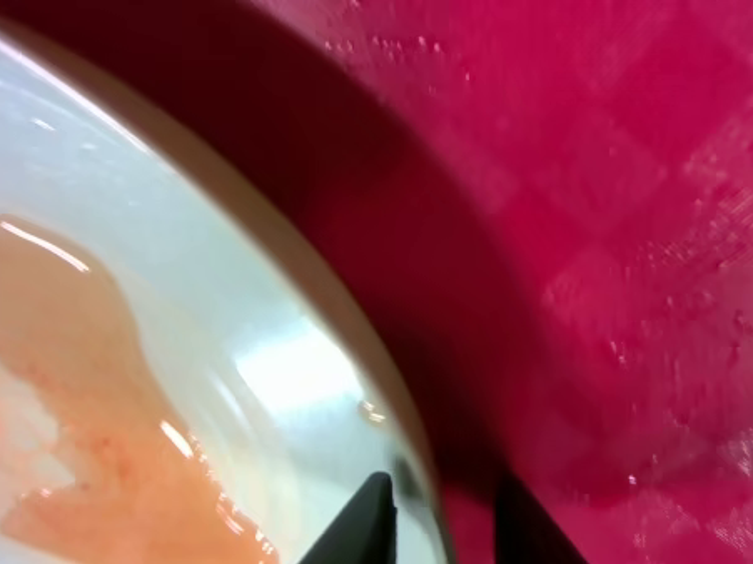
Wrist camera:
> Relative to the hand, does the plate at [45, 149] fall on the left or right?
Left
